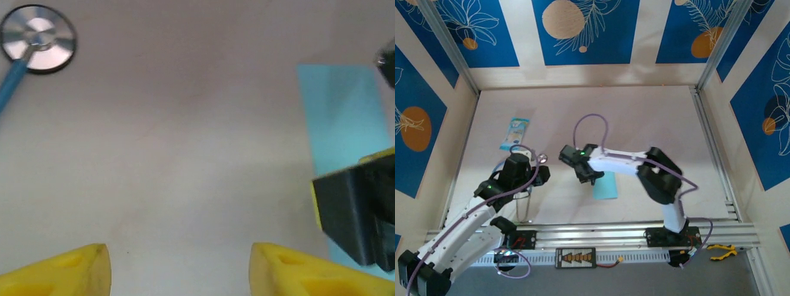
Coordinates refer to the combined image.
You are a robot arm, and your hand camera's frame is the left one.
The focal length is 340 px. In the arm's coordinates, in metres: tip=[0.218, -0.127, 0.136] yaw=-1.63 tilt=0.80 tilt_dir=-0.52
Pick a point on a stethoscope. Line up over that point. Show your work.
Stethoscope: at (37, 38)
Going straight down, the gripper lands at: (93, 240)
Error right in the image ≈ -0.042 m
Error up in the image ≈ 0.120 m
Image right, in the arm's axes = (cos(yaw), sin(yaw)) = (cos(-1.63), sin(-1.63)) = (-0.059, -0.998)
Image up, in the arm's axes = (-sin(yaw), cos(yaw)) = (0.998, -0.059)
Move = error right × image right + error up × image up = -0.042 × (-0.059, -0.998) + 0.120 × (0.998, -0.059) = (0.122, 0.035) m
Target = tip + move = (0.218, -0.127) + (0.122, 0.035) = (0.340, -0.092) m
Length of the move = √(0.122² + 0.035²) = 0.127 m
Lined up before the move (within 0.02 m)? 0.127 ≥ 0.02, so no
